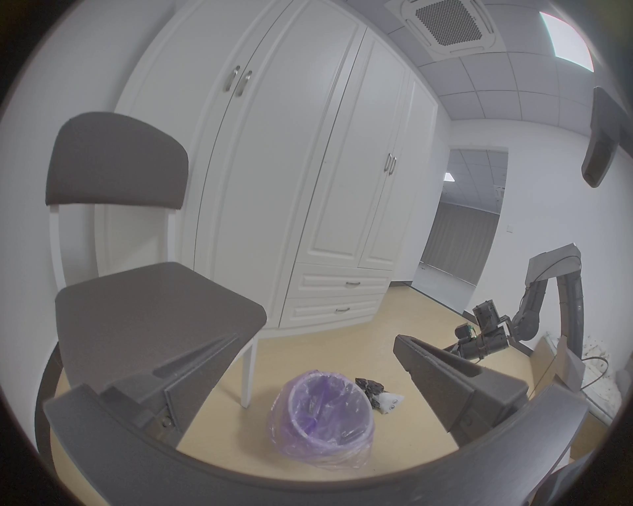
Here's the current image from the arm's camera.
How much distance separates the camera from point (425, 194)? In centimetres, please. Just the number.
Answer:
201.0
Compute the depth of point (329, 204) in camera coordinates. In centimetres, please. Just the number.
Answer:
72.8
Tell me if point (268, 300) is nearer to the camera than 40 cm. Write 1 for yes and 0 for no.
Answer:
0
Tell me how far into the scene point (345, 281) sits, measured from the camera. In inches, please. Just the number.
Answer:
37.1
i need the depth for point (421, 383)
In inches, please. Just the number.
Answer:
2.4
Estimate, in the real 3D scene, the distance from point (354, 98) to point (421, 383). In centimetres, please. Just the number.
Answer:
93.3
